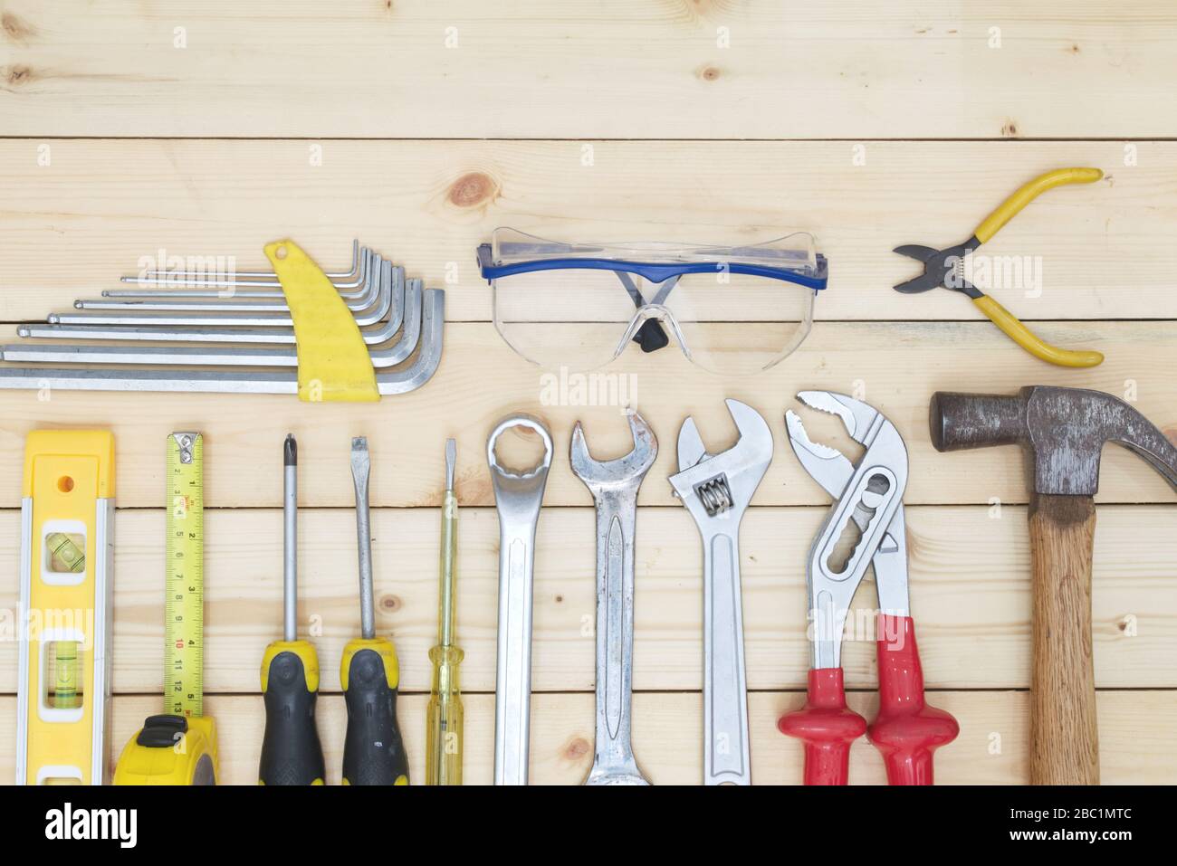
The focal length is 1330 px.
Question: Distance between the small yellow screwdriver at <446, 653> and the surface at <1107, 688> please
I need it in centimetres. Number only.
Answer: 31.9

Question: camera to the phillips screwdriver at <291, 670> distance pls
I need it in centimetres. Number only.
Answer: 61.5

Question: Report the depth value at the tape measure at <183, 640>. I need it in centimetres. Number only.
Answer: 63.1

